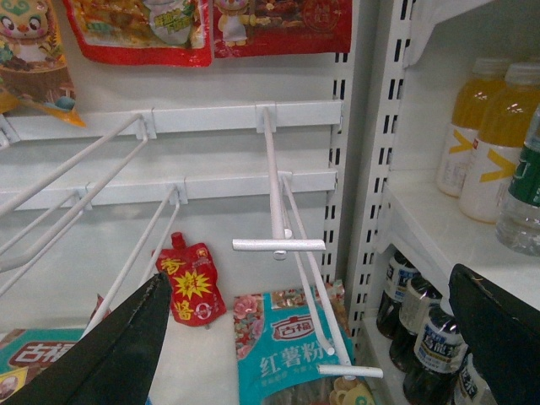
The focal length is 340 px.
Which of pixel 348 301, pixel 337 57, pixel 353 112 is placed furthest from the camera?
pixel 348 301

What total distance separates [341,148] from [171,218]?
10.73 inches

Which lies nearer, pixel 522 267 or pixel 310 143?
pixel 522 267

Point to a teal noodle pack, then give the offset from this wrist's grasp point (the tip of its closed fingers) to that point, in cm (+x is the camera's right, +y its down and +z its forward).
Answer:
[287,353], offset (0.5, 18.8, 39.9)

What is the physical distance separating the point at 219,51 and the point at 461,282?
367 millimetres

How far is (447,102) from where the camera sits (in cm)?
48.0

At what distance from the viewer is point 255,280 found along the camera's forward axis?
0.60 meters

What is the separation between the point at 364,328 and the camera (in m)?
0.68

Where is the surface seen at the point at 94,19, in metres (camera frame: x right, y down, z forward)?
(-0.189, -0.198, 0.352)

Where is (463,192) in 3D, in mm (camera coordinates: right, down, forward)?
(243, -23, 445)

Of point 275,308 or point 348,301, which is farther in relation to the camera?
point 348,301

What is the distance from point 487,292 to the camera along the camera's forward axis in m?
0.09

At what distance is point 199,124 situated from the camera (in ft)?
1.42

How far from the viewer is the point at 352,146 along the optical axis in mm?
542

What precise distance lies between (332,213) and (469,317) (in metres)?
0.48

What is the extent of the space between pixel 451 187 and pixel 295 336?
0.32 meters

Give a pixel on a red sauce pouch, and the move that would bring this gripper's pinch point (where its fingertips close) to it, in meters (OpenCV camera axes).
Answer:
(190, 283), offset (-0.155, 0.100, 0.469)

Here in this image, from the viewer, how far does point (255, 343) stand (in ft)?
1.76

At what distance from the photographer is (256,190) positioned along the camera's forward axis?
489 mm
